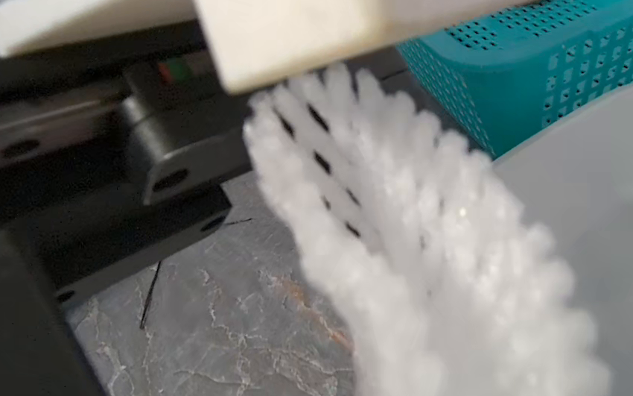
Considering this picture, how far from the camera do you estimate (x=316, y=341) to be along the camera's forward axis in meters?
0.28

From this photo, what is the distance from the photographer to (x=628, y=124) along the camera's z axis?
228 mm

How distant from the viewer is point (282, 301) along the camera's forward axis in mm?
306

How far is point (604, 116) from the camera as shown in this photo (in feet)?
0.74

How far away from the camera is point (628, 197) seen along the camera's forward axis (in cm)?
24.7

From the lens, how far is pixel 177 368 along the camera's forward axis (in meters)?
0.30
